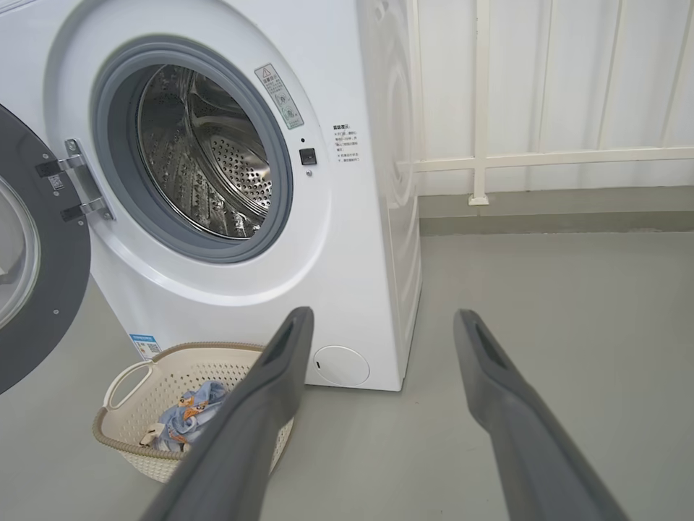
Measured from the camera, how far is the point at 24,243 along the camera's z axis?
0.530 m

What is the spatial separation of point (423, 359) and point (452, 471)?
24.3 cm

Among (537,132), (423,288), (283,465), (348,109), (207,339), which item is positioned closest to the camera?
(348,109)

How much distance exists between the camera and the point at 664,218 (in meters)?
1.029

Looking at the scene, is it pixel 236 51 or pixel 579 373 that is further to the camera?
pixel 579 373

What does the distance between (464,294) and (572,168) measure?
73.6 cm

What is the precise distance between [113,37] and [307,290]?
43.3cm

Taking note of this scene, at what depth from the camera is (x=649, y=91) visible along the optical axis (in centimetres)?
102.2

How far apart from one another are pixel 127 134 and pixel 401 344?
0.570 meters

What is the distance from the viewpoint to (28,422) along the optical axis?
780 mm

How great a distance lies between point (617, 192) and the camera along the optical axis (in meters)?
1.196

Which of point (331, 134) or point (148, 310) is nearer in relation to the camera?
point (331, 134)

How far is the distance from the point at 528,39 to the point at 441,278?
0.800 metres

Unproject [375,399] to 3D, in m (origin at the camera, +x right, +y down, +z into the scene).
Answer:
(0.054, 0.261, 0.679)

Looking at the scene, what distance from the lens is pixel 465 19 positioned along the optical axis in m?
1.080

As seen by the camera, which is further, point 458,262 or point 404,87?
point 458,262

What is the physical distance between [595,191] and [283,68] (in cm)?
125.9

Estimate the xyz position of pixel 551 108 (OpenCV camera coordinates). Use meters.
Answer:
(0.677, -0.502, 1.140)

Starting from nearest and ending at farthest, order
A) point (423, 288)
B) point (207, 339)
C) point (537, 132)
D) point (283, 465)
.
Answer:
point (283, 465)
point (207, 339)
point (423, 288)
point (537, 132)

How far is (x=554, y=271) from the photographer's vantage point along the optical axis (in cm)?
95.3

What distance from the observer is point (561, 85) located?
1099mm

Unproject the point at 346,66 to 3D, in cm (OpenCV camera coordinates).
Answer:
(0.0, -22.2, 41.1)

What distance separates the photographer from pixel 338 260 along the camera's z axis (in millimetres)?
545
